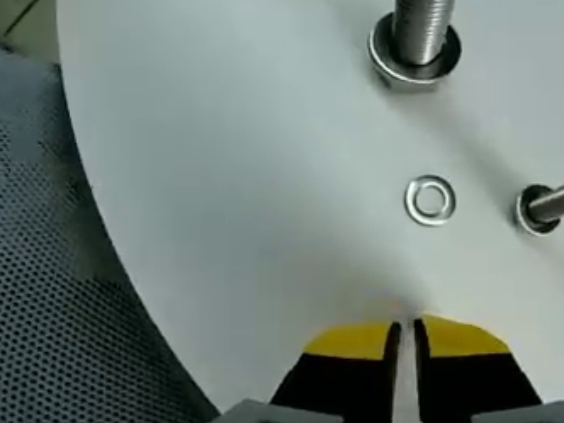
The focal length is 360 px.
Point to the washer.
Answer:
(430, 201)

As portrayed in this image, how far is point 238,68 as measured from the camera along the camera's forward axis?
0.509 ft

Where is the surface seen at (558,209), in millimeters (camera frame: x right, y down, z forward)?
(89, 2, 93)

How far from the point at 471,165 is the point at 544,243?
0.147 feet

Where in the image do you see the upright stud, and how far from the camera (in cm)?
(422, 5), 8.9 cm

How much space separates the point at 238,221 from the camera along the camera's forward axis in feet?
0.47

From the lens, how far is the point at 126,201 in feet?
0.52

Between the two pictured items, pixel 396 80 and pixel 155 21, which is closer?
pixel 396 80

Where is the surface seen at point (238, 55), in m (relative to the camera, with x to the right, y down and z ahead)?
(-0.023, -0.071, 0.156)

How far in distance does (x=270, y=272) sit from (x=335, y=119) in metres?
0.07

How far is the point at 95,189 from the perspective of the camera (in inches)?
6.52

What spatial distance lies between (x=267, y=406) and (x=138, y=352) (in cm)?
11.7

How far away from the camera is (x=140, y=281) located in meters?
0.15

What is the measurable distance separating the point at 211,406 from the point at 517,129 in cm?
17.8

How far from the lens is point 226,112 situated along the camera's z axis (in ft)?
0.50

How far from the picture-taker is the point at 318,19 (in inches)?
5.90

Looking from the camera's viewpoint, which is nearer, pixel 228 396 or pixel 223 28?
pixel 228 396

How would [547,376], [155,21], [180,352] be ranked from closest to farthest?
[547,376]
[180,352]
[155,21]

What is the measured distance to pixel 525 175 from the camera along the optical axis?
118 millimetres
